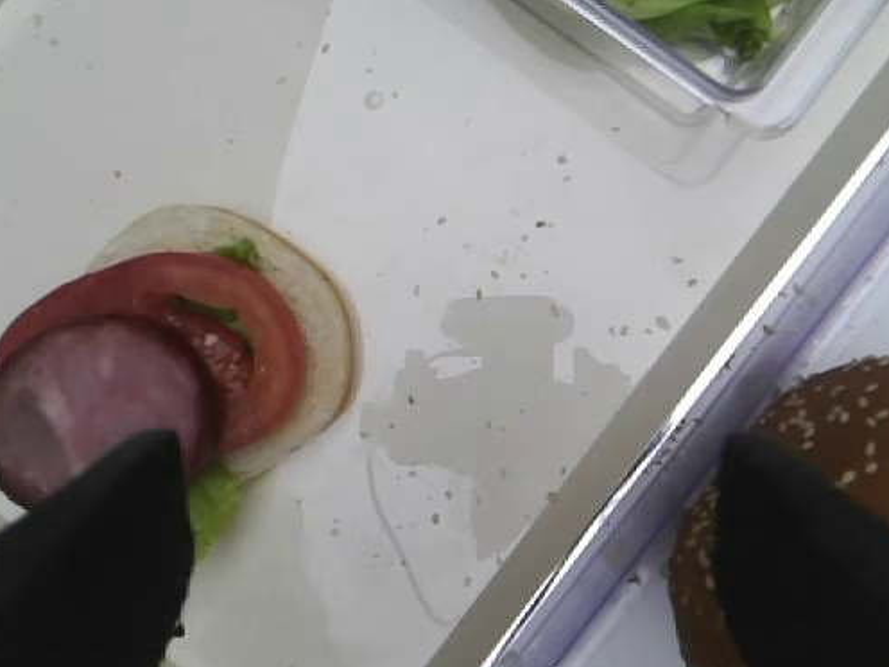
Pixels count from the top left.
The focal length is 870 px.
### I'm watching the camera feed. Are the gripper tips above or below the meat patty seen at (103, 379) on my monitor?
The gripper tips appear below the meat patty seen at (103, 379) in the image.

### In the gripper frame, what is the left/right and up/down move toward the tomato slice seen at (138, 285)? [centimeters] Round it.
To center the tomato slice seen at (138, 285) on the tool axis, the gripper moves 9 cm left and 2 cm down.

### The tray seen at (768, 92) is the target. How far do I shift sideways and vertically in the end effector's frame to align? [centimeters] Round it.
The sideways and vertical offset from the gripper's axis to the tray seen at (768, 92) is 8 cm right and 3 cm up.

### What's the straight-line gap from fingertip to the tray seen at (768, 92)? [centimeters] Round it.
Roughly 14 cm.

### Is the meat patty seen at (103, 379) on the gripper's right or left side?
Left.

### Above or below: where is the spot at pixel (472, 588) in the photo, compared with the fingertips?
In the photo, the spot at pixel (472, 588) is below the fingertips.

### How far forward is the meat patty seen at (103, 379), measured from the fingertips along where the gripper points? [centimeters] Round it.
That'd be 10 cm.

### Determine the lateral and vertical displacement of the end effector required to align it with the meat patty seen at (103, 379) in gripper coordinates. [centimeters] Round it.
To line the gripper up with the meat patty seen at (103, 379) in its own frame, it should move 9 cm left and 4 cm down.

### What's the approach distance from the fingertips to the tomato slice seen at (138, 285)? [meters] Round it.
The tomato slice seen at (138, 285) is 0.13 m ahead.

